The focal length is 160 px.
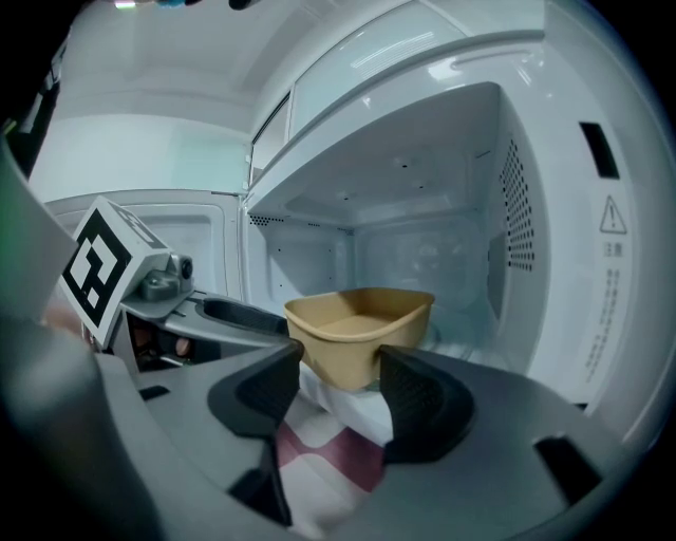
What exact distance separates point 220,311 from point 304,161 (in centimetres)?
15.7

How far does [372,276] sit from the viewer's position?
0.39 m

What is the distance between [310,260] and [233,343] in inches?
9.93

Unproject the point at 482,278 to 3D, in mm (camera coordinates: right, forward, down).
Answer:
(248, 215, 16)

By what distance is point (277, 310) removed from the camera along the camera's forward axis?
25.6cm

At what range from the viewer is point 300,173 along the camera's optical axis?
0.12 metres

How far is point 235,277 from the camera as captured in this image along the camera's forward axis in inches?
8.35

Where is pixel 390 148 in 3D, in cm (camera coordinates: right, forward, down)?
(3.6, 8.8, -8.0)

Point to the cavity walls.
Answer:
[528, 212]

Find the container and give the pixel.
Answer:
(359, 329)

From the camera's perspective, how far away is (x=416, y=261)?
1.018 ft

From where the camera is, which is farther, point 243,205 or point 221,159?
point 221,159

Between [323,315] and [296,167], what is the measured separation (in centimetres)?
14.5

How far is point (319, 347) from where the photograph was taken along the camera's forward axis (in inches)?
3.90

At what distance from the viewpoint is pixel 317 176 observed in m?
0.13

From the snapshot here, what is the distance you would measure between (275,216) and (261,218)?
23 mm

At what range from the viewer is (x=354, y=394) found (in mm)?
100

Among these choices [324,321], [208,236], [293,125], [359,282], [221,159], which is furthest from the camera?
[221,159]
